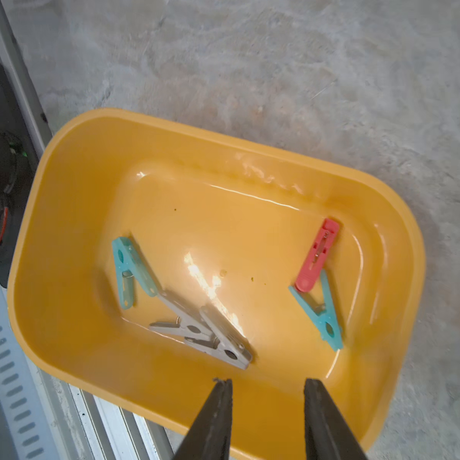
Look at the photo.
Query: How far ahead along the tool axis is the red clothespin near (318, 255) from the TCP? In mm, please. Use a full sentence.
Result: Along the tool axis, the red clothespin near (318, 255) sits beyond the tool tip by 110 mm.
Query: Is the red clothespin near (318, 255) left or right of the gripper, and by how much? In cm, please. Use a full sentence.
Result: With respect to the gripper tips, the lateral displacement of the red clothespin near (318, 255) is 3.6 cm right.
